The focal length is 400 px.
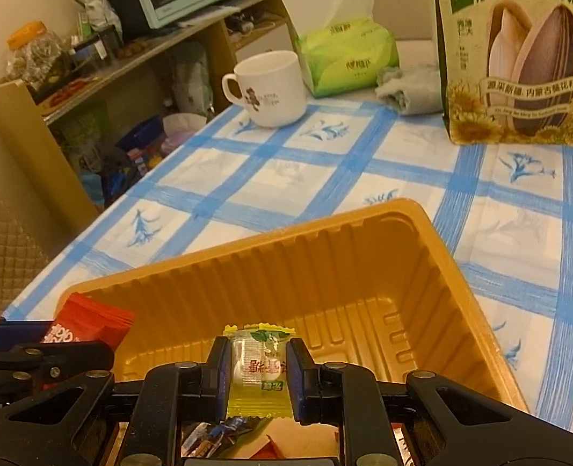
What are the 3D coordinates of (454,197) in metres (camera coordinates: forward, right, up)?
(0.351, 0.156, 0.034)

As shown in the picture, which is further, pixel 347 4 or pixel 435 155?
pixel 347 4

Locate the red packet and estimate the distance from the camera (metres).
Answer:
(88,323), 0.185 metres

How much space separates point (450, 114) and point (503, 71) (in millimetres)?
79

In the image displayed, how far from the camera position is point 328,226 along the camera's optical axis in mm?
262

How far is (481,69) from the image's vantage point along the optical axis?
0.338m

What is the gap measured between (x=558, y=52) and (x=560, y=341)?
0.276m

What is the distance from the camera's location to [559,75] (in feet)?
1.047

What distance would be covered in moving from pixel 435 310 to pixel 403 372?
0.161 feet

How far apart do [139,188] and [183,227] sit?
0.396 feet

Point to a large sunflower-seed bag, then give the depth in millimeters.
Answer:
(523, 36), 305 millimeters

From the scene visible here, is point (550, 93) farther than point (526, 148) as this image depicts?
No

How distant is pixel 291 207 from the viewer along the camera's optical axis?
1.262 feet

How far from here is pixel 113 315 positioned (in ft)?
0.636

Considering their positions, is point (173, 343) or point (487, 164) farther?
point (487, 164)

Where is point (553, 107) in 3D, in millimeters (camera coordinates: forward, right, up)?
(347, 288, 136)

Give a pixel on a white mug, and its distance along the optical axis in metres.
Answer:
(270, 90), 0.468 metres

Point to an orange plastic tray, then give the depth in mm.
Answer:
(448, 267), 217 mm

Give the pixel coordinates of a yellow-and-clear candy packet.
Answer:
[260,364]

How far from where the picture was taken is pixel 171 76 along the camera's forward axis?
1.229 meters

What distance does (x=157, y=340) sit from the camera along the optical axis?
29.2 centimetres

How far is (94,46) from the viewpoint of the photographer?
84.4 cm
